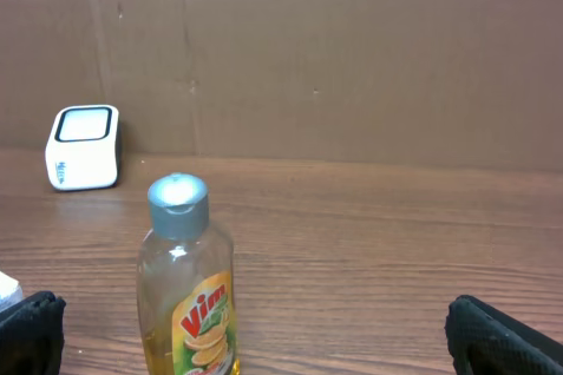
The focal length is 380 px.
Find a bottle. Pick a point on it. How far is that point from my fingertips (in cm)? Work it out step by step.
Where the fingertips would meet: at (263, 313), depth ≈ 9.5 cm
Bottle: at (185, 264), depth ≈ 20.4 cm
Forward = object depth − fingertip depth = 20.4 − 9.5 = 10.9 cm
Right of the fingertips ≈ -4.2 cm
Down from the fingertips ≈ 1.4 cm
Distance = √(forward² + right² + down²) = √(10.9² + (-4.2)² + 1.4²) = 11.8 cm
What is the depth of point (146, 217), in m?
0.472
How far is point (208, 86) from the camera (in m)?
0.598
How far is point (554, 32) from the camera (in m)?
0.515
